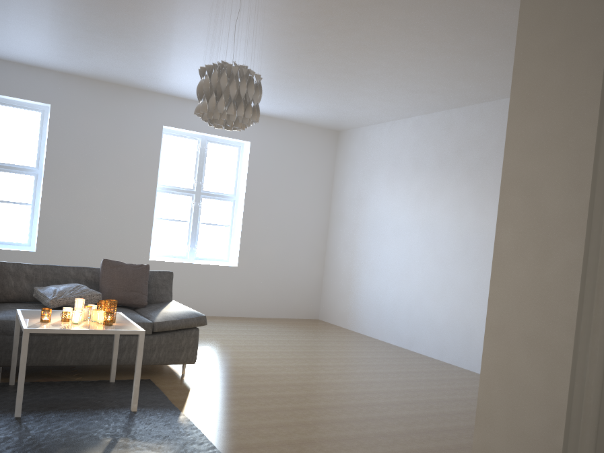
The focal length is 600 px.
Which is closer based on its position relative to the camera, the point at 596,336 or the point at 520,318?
the point at 596,336

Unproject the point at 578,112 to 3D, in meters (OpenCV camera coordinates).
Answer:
(0.34, -0.14, 0.74)

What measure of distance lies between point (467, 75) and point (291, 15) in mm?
1843

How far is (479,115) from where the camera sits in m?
6.32

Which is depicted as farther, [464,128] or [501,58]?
[464,128]

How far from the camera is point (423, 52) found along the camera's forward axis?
490 centimetres

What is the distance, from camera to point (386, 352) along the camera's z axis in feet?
21.7

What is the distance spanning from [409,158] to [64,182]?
4.12 m

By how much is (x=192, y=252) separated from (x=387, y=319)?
2.75 m

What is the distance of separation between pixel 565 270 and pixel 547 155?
6.0 inches

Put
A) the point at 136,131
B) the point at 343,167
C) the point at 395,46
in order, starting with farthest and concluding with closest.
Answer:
1. the point at 343,167
2. the point at 136,131
3. the point at 395,46

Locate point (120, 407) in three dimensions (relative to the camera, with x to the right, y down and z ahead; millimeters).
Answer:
(-1125, 1126, 3708)

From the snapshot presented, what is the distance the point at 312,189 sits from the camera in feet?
28.4

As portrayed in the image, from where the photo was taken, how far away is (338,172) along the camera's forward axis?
344 inches

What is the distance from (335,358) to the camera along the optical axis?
5.97m

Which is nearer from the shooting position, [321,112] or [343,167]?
[321,112]

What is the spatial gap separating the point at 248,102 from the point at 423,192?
4.01 m

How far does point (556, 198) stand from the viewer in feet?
2.47

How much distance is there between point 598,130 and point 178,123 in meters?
7.37

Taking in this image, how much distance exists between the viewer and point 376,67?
5.47 m

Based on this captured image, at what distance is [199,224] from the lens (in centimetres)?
812

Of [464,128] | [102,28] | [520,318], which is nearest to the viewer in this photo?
[520,318]

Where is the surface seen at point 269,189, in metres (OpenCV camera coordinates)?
(-0.45, -0.51, 8.35)
